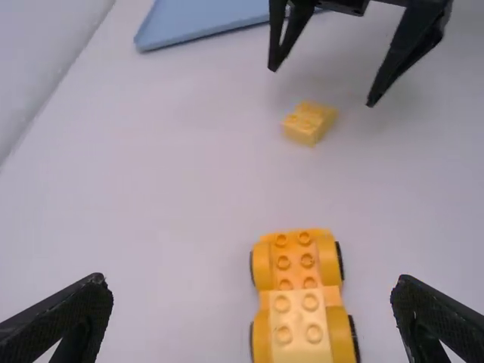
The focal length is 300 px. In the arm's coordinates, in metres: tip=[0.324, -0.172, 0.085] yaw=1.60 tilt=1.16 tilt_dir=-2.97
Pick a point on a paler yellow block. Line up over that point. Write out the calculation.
Paler yellow block: pixel (299, 329)
Where the gripper would land: (300, 341)
Gap right in the image ≈ 0.000 m
Gap up in the image ≈ 0.006 m
Image right, in the arm's axes = (cos(yaw), sin(yaw)) = (cos(1.60), sin(1.60)) = (-0.029, 1.000)
Image up, in the arm's axes = (-sin(yaw), cos(yaw)) = (-1.000, -0.029)
Move = gap right × image right + gap up × image up = 0.000 × (-0.029, 1.000) + 0.006 × (-1.000, -0.029) = (-0.006, 0.000) m
Target = tip + move = (0.324, -0.172) + (-0.006, 0.000) = (0.318, -0.172) m
Length of the move = √((-0.006)² + 0.000²) = 0.006 m
Lined up before the move (within 0.02 m)? 0.006 < 0.02, so yes
